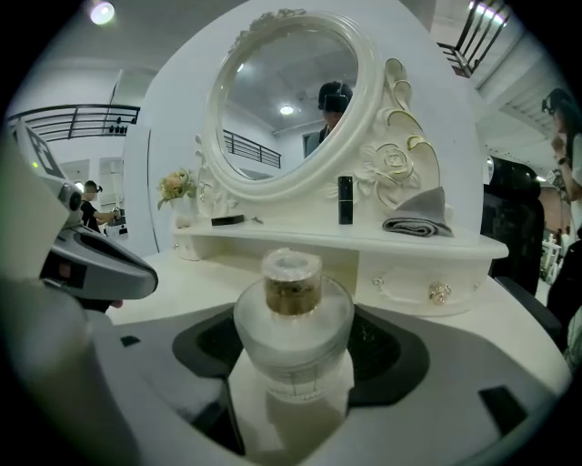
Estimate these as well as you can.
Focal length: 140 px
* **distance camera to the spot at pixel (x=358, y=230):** 160 millimeters
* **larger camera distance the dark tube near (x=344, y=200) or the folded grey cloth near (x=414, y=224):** The dark tube
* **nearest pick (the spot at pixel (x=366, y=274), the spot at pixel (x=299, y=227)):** The spot at pixel (x=366, y=274)
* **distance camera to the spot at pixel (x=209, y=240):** 353 millimeters
